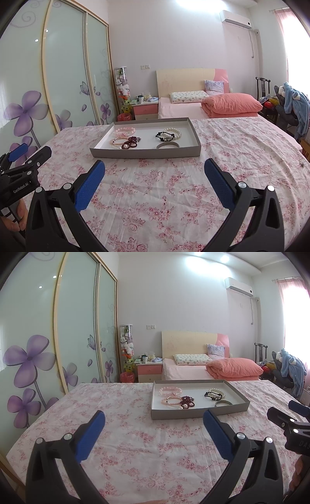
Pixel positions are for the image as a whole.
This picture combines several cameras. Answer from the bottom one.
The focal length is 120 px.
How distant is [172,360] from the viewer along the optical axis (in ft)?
7.143

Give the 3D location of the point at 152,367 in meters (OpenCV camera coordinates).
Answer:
(-0.032, -0.189, 2.085)

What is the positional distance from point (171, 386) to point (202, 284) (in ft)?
8.704

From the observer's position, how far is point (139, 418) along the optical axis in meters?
0.324

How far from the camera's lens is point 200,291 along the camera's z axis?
1.877 meters

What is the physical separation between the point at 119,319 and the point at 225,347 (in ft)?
7.480

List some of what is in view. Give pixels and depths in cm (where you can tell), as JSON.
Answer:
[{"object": "silver bangle", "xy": [224, 401]}, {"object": "white pearl bracelet", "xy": [216, 392]}, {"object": "pink pearl bracelet", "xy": [171, 400]}, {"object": "pink bead bracelet", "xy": [170, 390]}, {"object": "dark red bead bracelet", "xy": [187, 400]}, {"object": "shallow grey tray", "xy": [193, 414], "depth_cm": 30.5}]

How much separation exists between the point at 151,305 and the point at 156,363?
1179 mm

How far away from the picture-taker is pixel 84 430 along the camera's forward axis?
7.2cm

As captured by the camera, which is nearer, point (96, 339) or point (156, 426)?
point (156, 426)

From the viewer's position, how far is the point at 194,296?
1.932 m

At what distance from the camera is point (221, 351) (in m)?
2.113

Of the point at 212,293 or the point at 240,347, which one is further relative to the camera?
the point at 240,347

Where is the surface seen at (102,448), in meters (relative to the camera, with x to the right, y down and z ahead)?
(-0.117, 0.157, 0.214)

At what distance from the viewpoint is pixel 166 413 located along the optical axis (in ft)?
1.001

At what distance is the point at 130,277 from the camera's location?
5.865ft

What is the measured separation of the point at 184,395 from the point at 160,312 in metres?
2.142

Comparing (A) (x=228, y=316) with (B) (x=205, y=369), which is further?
(A) (x=228, y=316)
